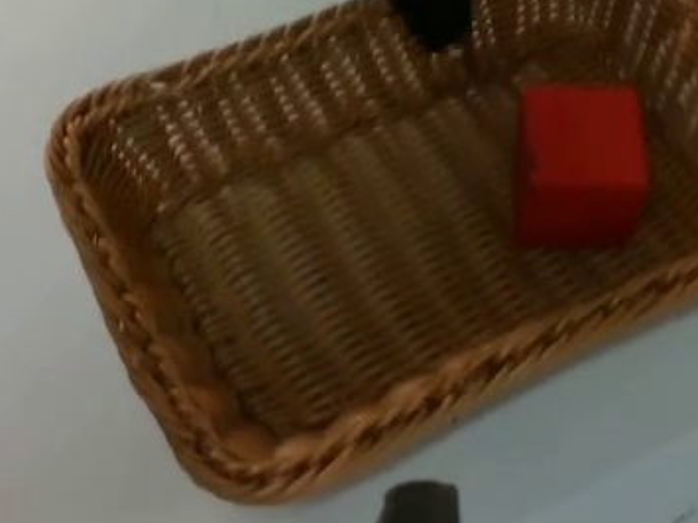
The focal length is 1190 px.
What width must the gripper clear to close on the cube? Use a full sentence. Measured across, the cube comes to 0.053 metres.
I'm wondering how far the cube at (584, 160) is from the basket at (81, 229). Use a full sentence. The actual distance between the basket and the cube is close to 0.201 metres.
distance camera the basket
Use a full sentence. The estimated depth of the basket from the camera is 0.465 metres.
